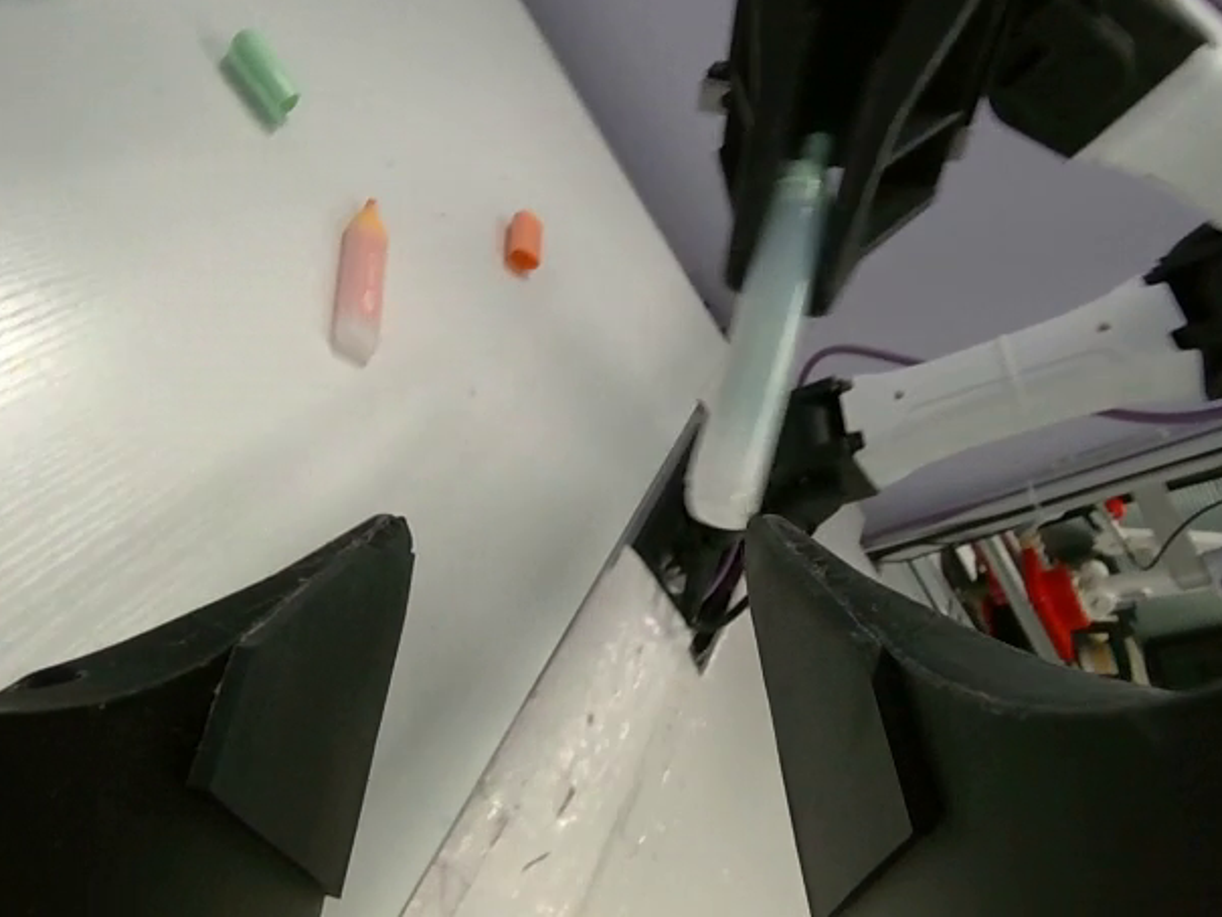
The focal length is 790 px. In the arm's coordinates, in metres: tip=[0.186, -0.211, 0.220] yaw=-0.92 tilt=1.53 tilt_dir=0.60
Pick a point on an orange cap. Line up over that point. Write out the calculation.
Orange cap: pixel (527, 229)
Where the gripper would land: (119, 737)
Offset right in the image ≈ 0.145 m
Offset up in the image ≈ 0.371 m
Image right, in the arm's axes = (cos(yaw), sin(yaw)) = (cos(-0.92), sin(-0.92)) = (0.606, -0.796)
Image up, in the arm's axes = (-sin(yaw), cos(yaw)) = (0.796, 0.606)
Move = offset right · image right + offset up · image up = 0.145 · (0.606, -0.796) + 0.371 · (0.796, 0.606) = (0.383, 0.109) m
Target = tip + move = (0.186, -0.211) + (0.383, 0.109) = (0.569, -0.102) m
Length of the move = √(0.383² + 0.109²) = 0.398 m
Lined up before moving (within 0.02 m)? 0.398 ≥ 0.02, so no
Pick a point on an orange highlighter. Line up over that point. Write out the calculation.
Orange highlighter: pixel (355, 318)
Where the gripper would land: (119, 737)
Offset right in the image ≈ 0.040 m
Offset up in the image ≈ 0.214 m
Image right, in the arm's axes = (cos(yaw), sin(yaw)) = (cos(-0.92), sin(-0.92)) = (0.606, -0.796)
Image up, in the arm's axes = (-sin(yaw), cos(yaw)) = (0.796, 0.606)
Move = offset right · image right + offset up · image up = 0.040 · (0.606, -0.796) + 0.214 · (0.796, 0.606) = (0.195, 0.098) m
Target = tip + move = (0.186, -0.211) + (0.195, 0.098) = (0.381, -0.113) m
Length of the move = √(0.195² + 0.098²) = 0.218 m
Lined up before moving (within 0.02 m)? 0.218 ≥ 0.02, so no
